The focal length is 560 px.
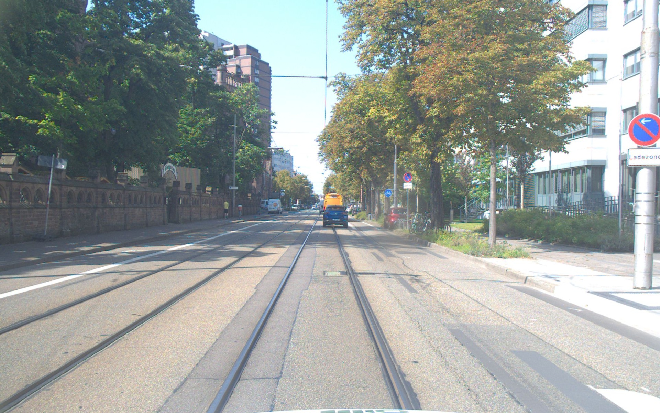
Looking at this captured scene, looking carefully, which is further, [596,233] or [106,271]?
[596,233]

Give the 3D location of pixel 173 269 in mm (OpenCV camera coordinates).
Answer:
(-3864, 1514, 13230)

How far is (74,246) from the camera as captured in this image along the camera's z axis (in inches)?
765

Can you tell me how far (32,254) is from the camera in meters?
16.4

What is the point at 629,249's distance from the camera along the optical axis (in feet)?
62.0

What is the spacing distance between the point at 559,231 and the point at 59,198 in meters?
20.0

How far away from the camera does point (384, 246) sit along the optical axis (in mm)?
22661

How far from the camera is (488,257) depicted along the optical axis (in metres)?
17.3

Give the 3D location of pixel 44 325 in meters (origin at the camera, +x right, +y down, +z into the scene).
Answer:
(-3.68, 1.47, 7.01)

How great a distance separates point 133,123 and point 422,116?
18.4 metres

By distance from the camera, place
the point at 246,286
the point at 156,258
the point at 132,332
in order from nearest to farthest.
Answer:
the point at 132,332
the point at 246,286
the point at 156,258

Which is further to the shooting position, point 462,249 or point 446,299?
point 462,249

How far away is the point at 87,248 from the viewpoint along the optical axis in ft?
62.6

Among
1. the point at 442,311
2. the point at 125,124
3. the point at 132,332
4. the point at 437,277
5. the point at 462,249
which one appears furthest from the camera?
the point at 125,124

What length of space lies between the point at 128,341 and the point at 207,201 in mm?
43545

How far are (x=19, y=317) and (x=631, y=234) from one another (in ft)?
62.5

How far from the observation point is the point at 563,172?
3772cm

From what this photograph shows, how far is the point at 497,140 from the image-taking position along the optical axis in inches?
734

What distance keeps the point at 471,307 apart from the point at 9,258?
12.7m

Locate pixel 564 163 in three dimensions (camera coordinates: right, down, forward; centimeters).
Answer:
(1517, -247, 3678)

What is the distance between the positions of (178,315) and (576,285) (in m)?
7.73

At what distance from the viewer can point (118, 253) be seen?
1838 centimetres

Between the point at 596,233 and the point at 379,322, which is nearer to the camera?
the point at 379,322
